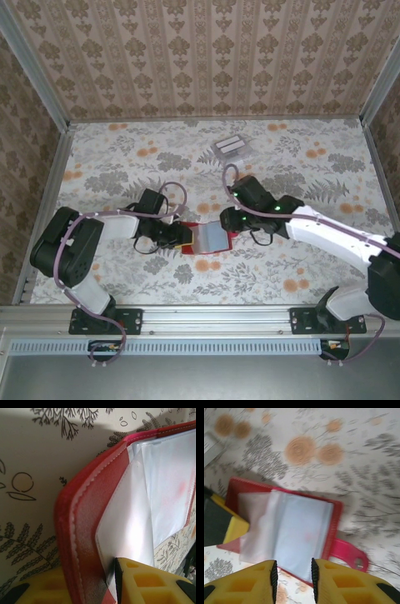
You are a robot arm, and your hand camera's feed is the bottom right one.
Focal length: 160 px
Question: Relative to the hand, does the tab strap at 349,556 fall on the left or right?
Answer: The tab strap at 349,556? right.

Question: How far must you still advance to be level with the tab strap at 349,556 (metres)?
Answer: Looks like 0.071 metres.

